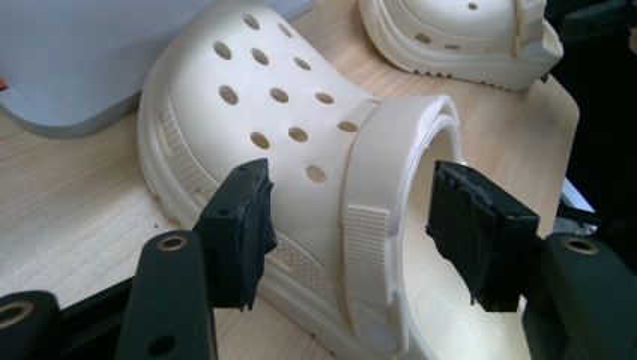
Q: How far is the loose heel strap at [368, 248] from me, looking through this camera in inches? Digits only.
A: 4.5
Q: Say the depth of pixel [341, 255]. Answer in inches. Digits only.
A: 5.0
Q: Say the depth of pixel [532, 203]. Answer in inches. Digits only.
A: 12.4
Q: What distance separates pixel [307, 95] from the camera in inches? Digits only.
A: 5.8
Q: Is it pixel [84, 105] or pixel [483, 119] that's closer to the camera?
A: pixel [84, 105]
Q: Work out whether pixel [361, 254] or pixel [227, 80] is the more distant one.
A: pixel [227, 80]
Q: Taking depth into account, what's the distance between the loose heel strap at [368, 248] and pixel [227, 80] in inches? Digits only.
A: 3.6
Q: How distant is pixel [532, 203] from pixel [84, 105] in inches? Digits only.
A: 14.3
